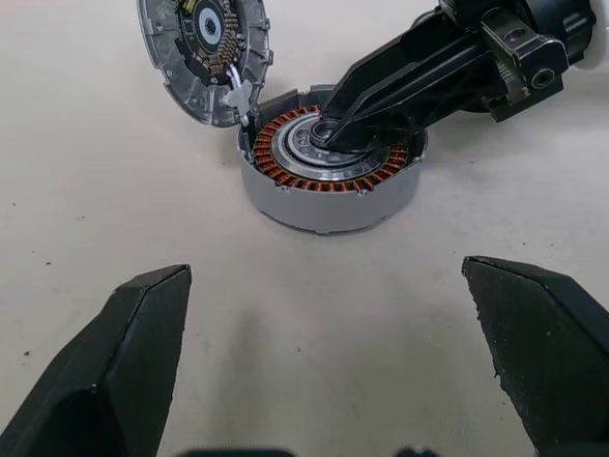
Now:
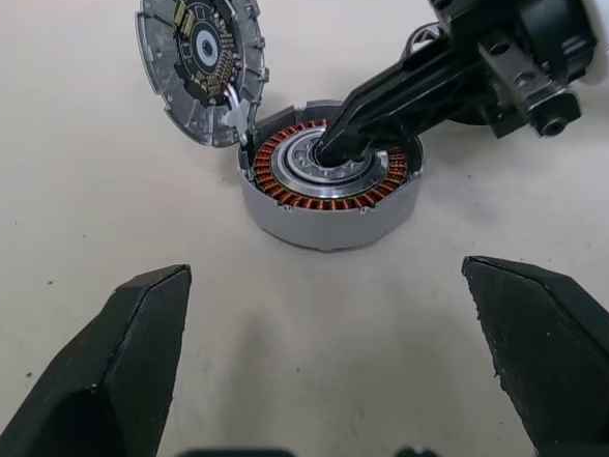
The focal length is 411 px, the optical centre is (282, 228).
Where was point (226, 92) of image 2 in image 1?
[228, 72]
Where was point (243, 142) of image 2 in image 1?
[244, 123]
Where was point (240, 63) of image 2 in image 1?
[244, 44]
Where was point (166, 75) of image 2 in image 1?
[166, 49]
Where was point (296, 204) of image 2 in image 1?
[294, 185]
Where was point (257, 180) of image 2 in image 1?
[256, 162]
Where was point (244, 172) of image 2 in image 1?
[244, 153]
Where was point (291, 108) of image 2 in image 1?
[294, 91]
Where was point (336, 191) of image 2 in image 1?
[336, 174]
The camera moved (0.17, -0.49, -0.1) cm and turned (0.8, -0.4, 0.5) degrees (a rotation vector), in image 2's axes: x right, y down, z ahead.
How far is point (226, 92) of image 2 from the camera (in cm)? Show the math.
Same point in image 1: (228, 72)
Lens distortion: small
Corrected for the turn = (228, 72) rotated by (-0.8, 0.4, -0.5) degrees = (230, 79)
Shift in y = 79 - 92 = -13 px
Pixels from centre = 79 - 228 = -149 px
Depth = (focal length · move down - pixels from centre · move ahead) / shift = (411 · (-0.49) - (-149) · (-0.1)) / (-13) = (-201.39 - 14.9) / (-13) = -216.29 / (-13) = 16.6 cm
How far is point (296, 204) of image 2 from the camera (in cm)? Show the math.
Same point in image 1: (294, 185)
Lens distortion: small
Corrected for the turn = (294, 185) rotated by (-0.8, 0.4, -0.5) degrees = (297, 191)
Shift in y = 191 - 204 = -13 px
Pixels from centre = 191 - 228 = -37 px
Depth = (focal length · move down - pixels from centre · move ahead) / shift = (411 · (-0.49) - (-37) · (-0.1)) / (-13) = (-201.39 - 3.7) / (-13) = -205.09 / (-13) = 15.8 cm
